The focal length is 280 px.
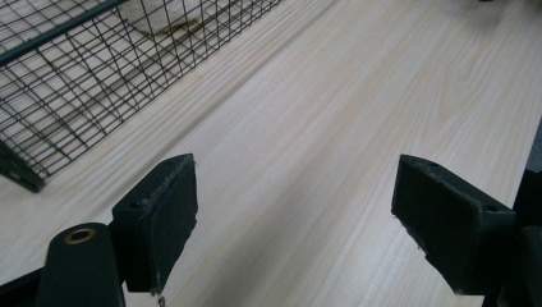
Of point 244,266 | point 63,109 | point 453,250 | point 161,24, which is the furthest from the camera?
point 161,24

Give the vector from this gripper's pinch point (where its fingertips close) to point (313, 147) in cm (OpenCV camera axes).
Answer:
(2.1, -1.2, 8.3)

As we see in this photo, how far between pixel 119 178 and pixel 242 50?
0.135 m

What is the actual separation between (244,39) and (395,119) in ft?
0.459

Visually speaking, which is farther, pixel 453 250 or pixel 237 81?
pixel 237 81

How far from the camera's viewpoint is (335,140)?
202mm

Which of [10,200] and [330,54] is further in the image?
[330,54]

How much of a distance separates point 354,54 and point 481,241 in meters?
0.208

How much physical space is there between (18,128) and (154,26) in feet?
0.399

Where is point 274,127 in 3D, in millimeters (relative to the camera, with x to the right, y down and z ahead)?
(2, -19, 200)

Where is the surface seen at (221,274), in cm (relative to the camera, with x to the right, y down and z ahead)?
(-2.8, 6.8, 15.5)

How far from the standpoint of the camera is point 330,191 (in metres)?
0.184

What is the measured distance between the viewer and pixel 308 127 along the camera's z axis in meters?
0.204

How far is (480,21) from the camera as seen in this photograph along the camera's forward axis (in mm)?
282

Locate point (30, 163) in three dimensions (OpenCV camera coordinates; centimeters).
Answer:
(-14.8, 0.6, 16.9)

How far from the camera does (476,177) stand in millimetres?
200

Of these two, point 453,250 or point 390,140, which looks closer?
point 453,250

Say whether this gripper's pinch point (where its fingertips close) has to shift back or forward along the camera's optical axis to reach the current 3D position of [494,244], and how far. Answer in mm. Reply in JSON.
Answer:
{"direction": "back", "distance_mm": 49}

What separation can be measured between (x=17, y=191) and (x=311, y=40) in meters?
0.235

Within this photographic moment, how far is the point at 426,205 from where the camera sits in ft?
0.267

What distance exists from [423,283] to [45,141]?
0.822 feet

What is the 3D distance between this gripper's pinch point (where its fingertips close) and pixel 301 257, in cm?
7.4

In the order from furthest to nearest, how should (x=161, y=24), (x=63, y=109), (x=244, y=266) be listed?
(x=161, y=24) > (x=63, y=109) > (x=244, y=266)

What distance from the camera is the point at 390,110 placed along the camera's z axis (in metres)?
0.219

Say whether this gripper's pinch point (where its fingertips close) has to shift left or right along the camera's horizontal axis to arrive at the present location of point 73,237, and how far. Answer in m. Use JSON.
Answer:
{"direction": "left", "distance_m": 0.054}

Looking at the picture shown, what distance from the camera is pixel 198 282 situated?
15.3 cm

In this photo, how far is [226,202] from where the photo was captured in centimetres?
17.3
